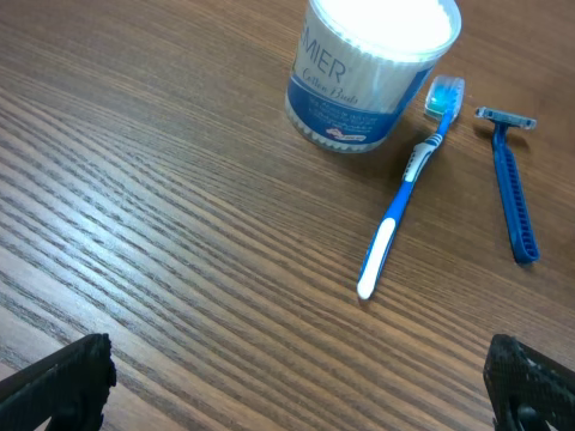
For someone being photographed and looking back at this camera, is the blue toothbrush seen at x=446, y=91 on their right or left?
left

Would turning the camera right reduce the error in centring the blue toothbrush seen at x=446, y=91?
yes

